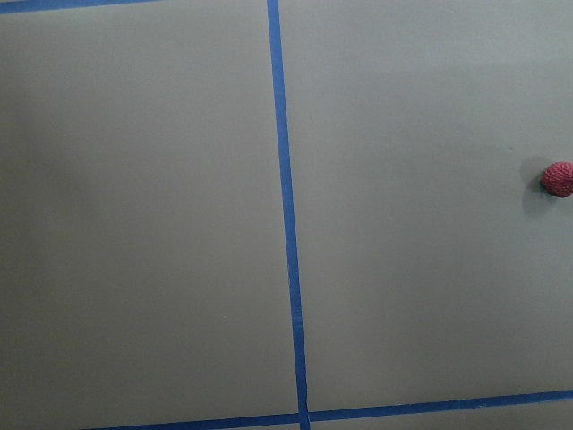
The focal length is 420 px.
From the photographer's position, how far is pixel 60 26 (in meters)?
0.361

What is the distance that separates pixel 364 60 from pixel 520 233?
0.692 feet

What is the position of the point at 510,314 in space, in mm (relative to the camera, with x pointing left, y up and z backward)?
(-207, -90, -385)

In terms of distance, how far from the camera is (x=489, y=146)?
374 mm

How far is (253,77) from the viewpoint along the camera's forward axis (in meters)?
0.367

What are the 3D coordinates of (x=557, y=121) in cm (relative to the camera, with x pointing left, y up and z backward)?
(-24.3, 8.6, -37.3)

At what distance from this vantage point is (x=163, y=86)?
1.201ft

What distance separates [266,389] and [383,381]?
109 mm

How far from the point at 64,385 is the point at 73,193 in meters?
0.178

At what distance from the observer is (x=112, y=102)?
0.366m

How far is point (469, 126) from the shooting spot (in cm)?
37.3

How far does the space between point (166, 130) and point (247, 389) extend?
24.7 cm

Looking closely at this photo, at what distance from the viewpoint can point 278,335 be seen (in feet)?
1.256

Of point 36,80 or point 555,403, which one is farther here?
point 555,403

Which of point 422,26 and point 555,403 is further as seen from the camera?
point 555,403

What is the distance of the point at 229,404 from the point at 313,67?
31.5 cm

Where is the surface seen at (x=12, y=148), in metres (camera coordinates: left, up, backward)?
(0.244, 0.061, -0.368)

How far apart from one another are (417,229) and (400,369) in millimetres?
131

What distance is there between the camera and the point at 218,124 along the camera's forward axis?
369 millimetres

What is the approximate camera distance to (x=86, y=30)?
0.362 meters
